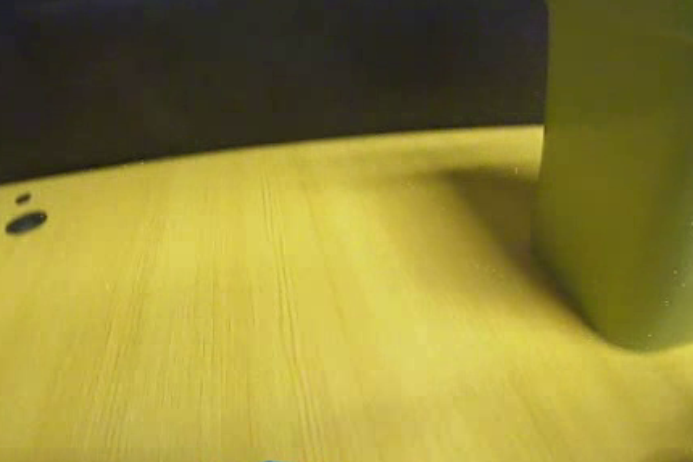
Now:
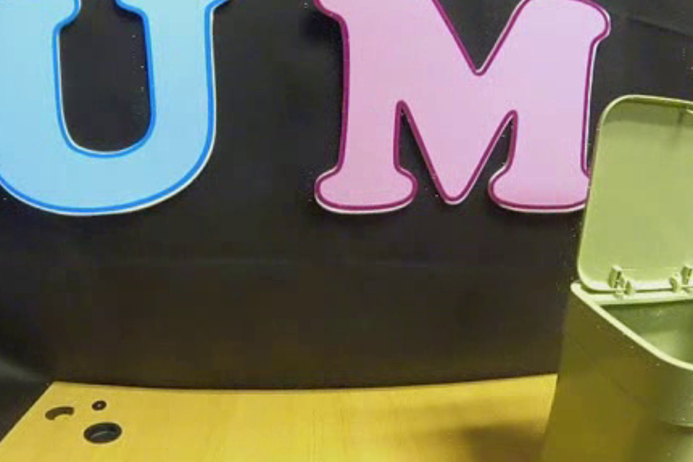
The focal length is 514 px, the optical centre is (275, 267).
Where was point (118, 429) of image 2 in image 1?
[43, 215]
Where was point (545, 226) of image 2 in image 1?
out of view
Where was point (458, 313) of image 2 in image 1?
[419, 48]
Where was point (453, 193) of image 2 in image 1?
out of view
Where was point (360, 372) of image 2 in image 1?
[315, 124]
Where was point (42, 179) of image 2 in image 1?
out of view
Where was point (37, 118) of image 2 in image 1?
out of view
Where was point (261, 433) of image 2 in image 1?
[209, 198]
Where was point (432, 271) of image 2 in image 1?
out of view
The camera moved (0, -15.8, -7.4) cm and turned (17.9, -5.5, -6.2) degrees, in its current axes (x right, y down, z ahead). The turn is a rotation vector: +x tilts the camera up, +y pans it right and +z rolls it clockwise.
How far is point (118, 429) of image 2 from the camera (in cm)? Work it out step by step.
Match in image 1: (43, 215)
Lens distortion: too large to triangulate
Depth ~ 64.4 cm
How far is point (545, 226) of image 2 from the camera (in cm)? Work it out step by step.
Match in image 1: out of view, so can't triangulate
Depth ~ 57.7 cm
